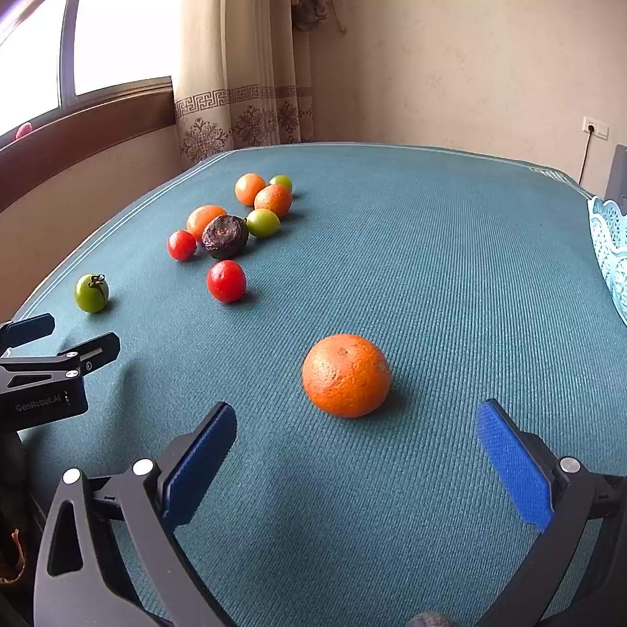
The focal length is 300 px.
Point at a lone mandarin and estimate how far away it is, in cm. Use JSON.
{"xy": [347, 374], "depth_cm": 12.0}
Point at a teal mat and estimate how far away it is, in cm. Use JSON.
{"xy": [455, 251], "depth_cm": 23.7}
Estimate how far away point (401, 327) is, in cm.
17.8
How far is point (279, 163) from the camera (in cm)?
44.0
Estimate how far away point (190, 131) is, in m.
0.586
